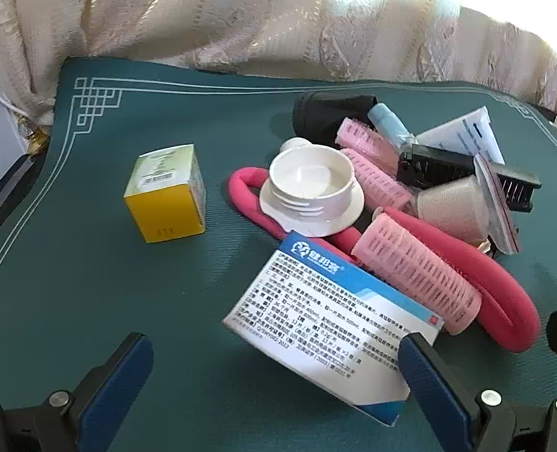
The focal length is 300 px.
Query: Which is farther from the spot the photo was taken from, the spot at pixel <472, 261> or the spot at pixel <47, 96>? Reply in plain English.
Result: Ranking the spot at pixel <472, 261> and the spot at pixel <47, 96> by depth, the farther comes out as the spot at pixel <47, 96>.
Query: In terms of distance from the camera, by what margin does the spot at pixel <222, 153> exceed the spot at pixel <210, 362> in mm? Reply in plain English.
Result: The front-to-back separation from the spot at pixel <210, 362> back to the spot at pixel <222, 153> is 139 millimetres.
Query: Given 70 millimetres, is the spot at pixel <137, 329> nearer the camera than that? Yes or no?
Result: no
Query: So how far away from us is the spot at pixel <208, 122> in this picture in mm? Reply in plain English.
Result: The distance from the camera to the spot at pixel <208, 122> is 326 millimetres.
Query: Distance of the spot at pixel <212, 120> from the lens in mm? Reply in plain English.
Result: Measured from the camera, the spot at pixel <212, 120> is 330 millimetres away.
Query: How long would a straight line from the spot at pixel <210, 362> to the spot at pixel <208, 122> be in mm? Reply in plain English.
Result: The 3D distance between the spot at pixel <210, 362> and the spot at pixel <208, 122> comes to 273 millimetres.
